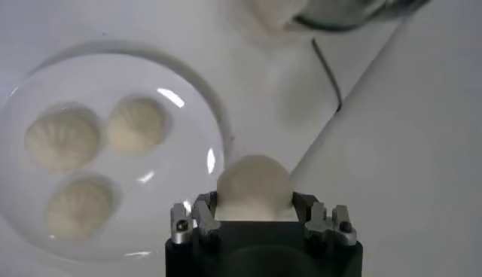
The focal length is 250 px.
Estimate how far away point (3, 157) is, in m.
0.326
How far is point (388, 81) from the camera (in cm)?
49.6
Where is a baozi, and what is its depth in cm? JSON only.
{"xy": [136, 120], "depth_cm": 38.1}
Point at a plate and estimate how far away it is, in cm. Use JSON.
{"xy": [158, 179], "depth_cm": 41.4}
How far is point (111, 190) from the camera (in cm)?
39.0
